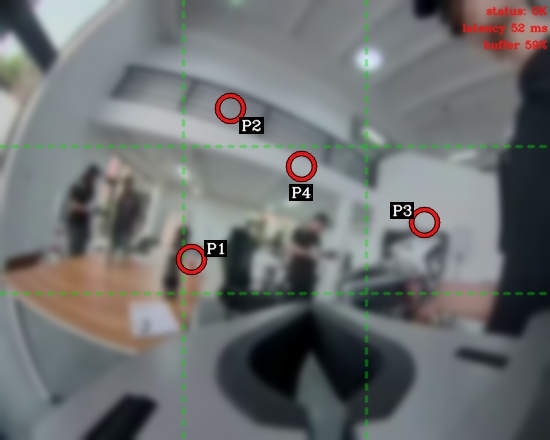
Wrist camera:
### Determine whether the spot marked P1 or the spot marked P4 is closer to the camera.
the spot marked P1

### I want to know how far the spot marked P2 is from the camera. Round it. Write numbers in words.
two hundred eighty-two centimetres

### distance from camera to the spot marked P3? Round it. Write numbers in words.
two hundred thirty-two centimetres

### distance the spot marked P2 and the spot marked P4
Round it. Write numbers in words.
one hundred seventy-nine centimetres

